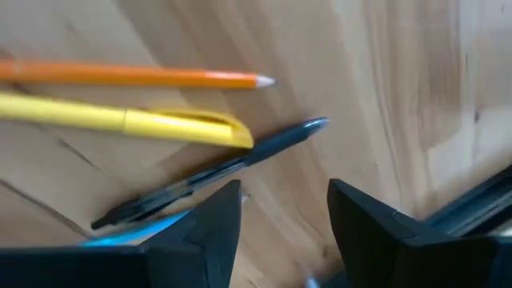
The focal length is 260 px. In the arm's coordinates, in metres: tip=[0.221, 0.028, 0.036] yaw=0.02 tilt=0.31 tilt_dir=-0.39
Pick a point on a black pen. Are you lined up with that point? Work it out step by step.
Black pen: pixel (216, 173)
Where the gripper would land: (257, 142)
Error right in the picture ≈ -0.024 m
Error up in the picture ≈ -0.017 m
Picture right, in the arm's axes = (cos(yaw), sin(yaw)) = (cos(0.02), sin(0.02)) = (1.000, 0.020)
Picture up, in the arm's axes = (-sin(yaw), cos(yaw)) = (-0.020, 1.000)
Move = error right × picture right + error up × picture up = -0.024 × (1.000, 0.020) + (-0.017) × (-0.020, 1.000) = (-0.024, -0.017) m
New position = tip + move = (0.221, 0.028) + (-0.024, -0.017) = (0.197, 0.011) m
Length of the move = √((-0.024)² + (-0.017)²) = 0.029 m
Lined up (within 0.02 m)? 0.029 ≥ 0.02, so no
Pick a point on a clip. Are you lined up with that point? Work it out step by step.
Clip: pixel (128, 120)
Where the gripper would land: (257, 142)
Error right in the picture ≈ -0.062 m
Error up in the picture ≈ 0.022 m
Picture right, in the arm's axes = (cos(yaw), sin(yaw)) = (cos(0.02), sin(0.02)) = (1.000, 0.020)
Picture up, in the arm's axes = (-sin(yaw), cos(yaw)) = (-0.020, 1.000)
Move = error right × picture right + error up × picture up = -0.062 × (1.000, 0.020) + 0.022 × (-0.020, 1.000) = (-0.062, 0.021) m
New position = tip + move = (0.221, 0.028) + (-0.062, 0.021) = (0.159, 0.049) m
Length of the move = √((-0.062)² + 0.021²) = 0.065 m
Lined up (within 0.02 m)? 0.065 ≥ 0.02, so no
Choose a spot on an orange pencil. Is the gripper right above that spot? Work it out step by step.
Orange pencil: pixel (137, 76)
Where the gripper would land: (257, 142)
Error right in the picture ≈ -0.054 m
Error up in the picture ≈ 0.041 m
Picture right, in the arm's axes = (cos(yaw), sin(yaw)) = (cos(0.02), sin(0.02)) = (1.000, 0.020)
Picture up, in the arm's axes = (-sin(yaw), cos(yaw)) = (-0.020, 1.000)
Move = error right × picture right + error up × picture up = -0.054 × (1.000, 0.020) + 0.041 × (-0.020, 1.000) = (-0.055, 0.040) m
New position = tip + move = (0.221, 0.028) + (-0.055, 0.040) = (0.166, 0.068) m
Length of the move = √((-0.055)² + 0.040²) = 0.068 m
Lined up (within 0.02 m)? 0.068 ≥ 0.02, so no
